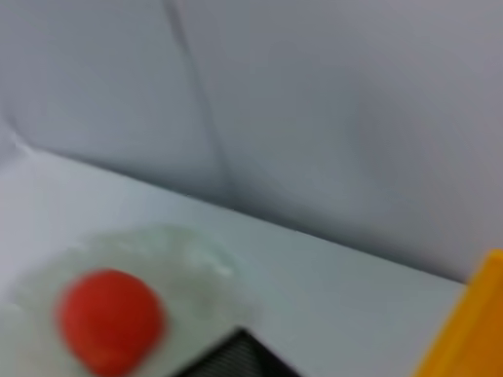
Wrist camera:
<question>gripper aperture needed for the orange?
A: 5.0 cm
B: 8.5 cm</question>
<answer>B</answer>
